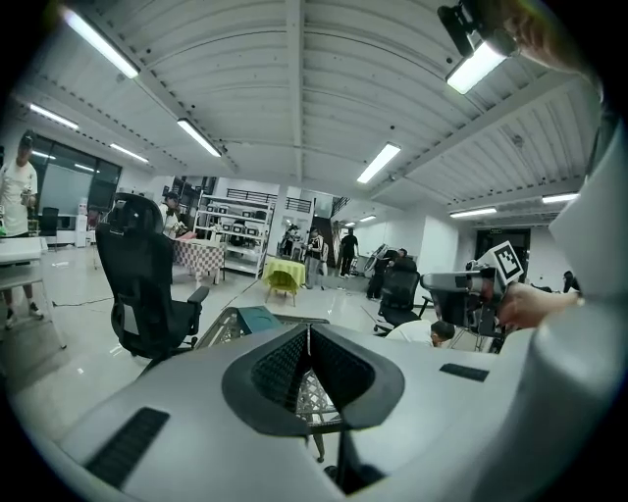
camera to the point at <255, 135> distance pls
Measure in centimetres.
225.2 cm
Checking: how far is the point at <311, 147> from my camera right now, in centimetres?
245.5 cm
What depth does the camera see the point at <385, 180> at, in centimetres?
309.1 cm
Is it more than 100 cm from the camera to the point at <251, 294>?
Yes
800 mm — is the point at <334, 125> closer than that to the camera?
No
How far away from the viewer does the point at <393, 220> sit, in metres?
4.505 m
